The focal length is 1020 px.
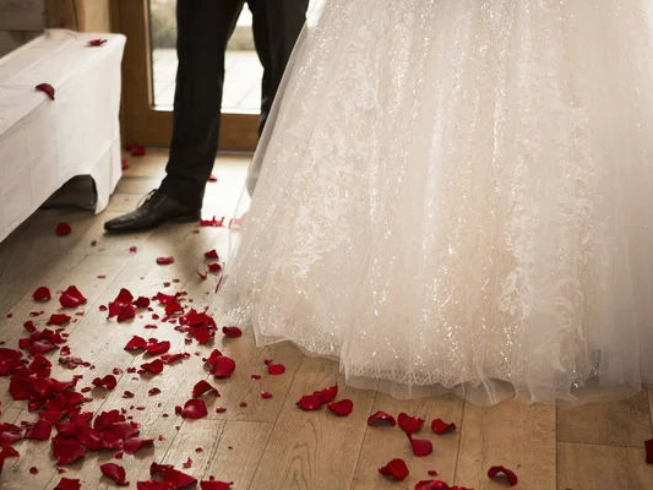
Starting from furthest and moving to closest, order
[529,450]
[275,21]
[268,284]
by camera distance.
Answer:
[275,21] → [268,284] → [529,450]

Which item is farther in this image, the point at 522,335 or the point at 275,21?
the point at 275,21

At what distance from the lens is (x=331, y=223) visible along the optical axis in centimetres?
206

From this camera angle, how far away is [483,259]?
195 centimetres

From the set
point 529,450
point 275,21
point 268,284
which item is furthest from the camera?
point 275,21

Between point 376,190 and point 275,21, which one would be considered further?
point 275,21

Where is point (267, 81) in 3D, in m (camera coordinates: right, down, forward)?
(-0.16, -0.45, 2.77)

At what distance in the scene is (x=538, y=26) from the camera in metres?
1.93

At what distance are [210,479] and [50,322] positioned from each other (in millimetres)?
722

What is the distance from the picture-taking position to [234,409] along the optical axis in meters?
1.93

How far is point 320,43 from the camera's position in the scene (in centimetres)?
212

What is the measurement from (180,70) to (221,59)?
0.12 meters

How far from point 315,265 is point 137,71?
1.59 m

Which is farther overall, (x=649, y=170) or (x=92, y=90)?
(x=92, y=90)

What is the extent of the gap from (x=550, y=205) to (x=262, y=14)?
111cm

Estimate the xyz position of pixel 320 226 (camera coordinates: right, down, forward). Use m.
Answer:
(-0.01, -0.04, 2.06)

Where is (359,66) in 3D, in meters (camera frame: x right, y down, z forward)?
(0.07, -0.36, 2.04)

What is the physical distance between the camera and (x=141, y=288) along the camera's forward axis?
8.03 feet

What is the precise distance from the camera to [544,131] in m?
1.93

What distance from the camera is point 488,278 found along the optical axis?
6.42 feet

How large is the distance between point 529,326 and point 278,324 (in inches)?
20.4

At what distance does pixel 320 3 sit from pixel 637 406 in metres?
1.07

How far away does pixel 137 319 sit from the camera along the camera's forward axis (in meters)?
2.29
